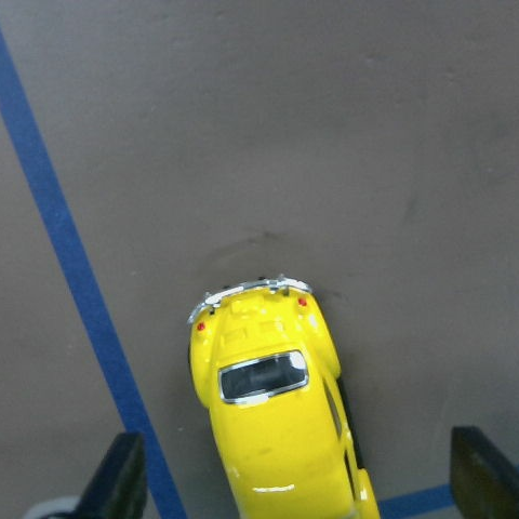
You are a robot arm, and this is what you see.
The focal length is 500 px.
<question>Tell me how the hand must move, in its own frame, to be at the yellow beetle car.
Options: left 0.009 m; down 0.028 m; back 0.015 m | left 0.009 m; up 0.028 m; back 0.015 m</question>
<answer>left 0.009 m; up 0.028 m; back 0.015 m</answer>
